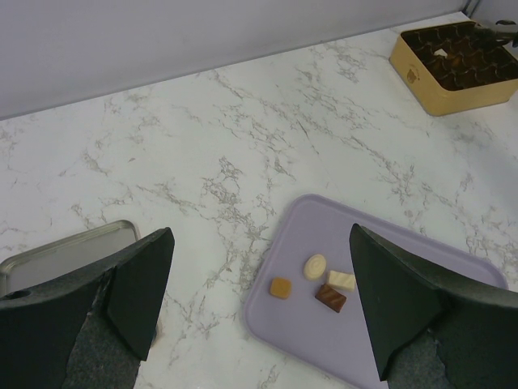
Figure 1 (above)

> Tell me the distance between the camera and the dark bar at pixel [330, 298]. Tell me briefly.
Approximately 39.9 cm.
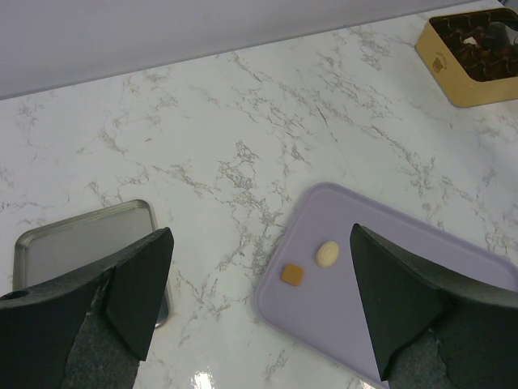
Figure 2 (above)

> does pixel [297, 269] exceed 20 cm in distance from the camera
Yes.
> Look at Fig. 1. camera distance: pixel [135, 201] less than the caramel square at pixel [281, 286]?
No.
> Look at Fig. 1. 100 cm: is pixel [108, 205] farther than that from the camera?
No.
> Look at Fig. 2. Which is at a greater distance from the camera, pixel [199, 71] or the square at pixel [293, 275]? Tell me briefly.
Pixel [199, 71], it's more distant.
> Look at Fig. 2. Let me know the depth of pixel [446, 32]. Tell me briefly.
58.9 cm from the camera.
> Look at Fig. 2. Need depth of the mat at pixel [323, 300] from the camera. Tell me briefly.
About 40.3 cm from the camera.
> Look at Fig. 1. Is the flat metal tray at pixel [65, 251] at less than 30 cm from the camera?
No.
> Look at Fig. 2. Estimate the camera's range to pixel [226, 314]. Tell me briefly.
Approximately 39.7 cm.
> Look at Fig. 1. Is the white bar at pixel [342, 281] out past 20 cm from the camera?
Yes.
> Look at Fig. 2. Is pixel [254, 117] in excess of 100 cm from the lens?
No.
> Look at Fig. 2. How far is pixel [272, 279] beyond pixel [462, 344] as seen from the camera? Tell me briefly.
Something like 35.0 cm.
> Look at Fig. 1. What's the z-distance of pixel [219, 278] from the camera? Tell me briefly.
Estimated at 42.8 cm.
